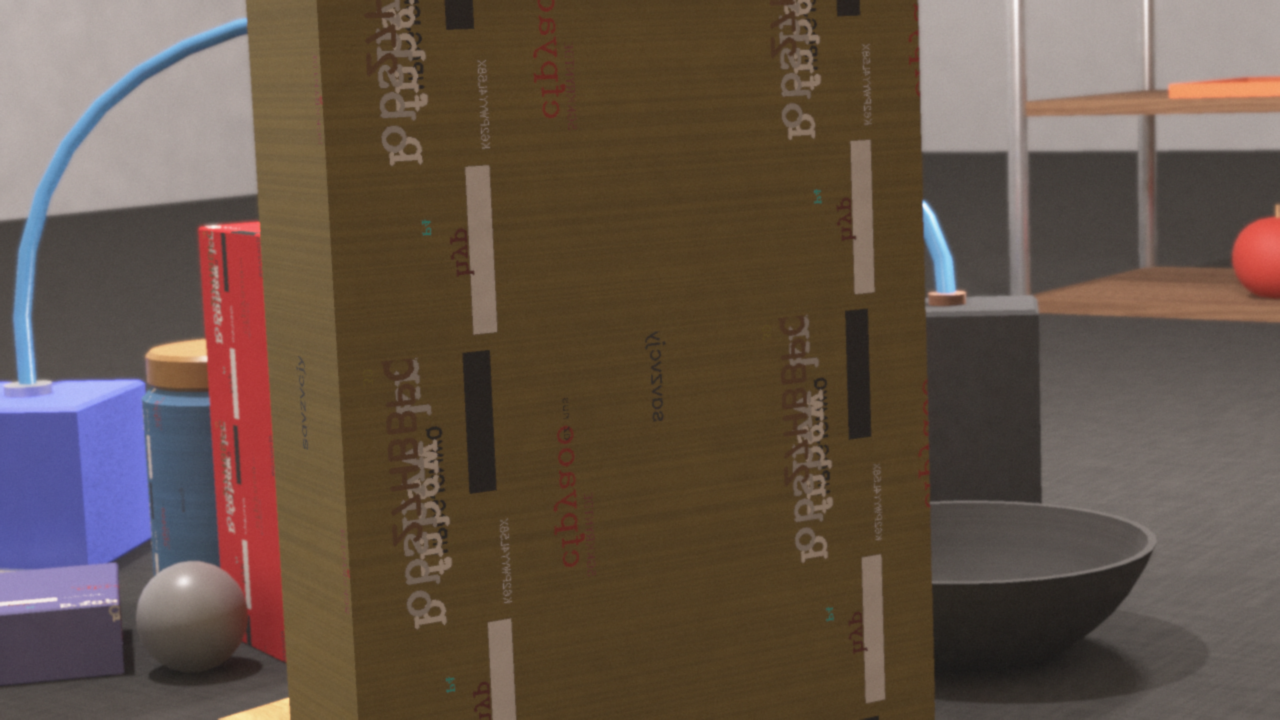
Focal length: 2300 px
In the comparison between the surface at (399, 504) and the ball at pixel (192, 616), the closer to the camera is the surface at (399, 504).
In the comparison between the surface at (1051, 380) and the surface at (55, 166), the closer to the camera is the surface at (55, 166).
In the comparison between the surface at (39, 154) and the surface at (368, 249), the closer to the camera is the surface at (368, 249).
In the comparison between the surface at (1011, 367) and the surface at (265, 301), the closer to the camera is the surface at (265, 301).
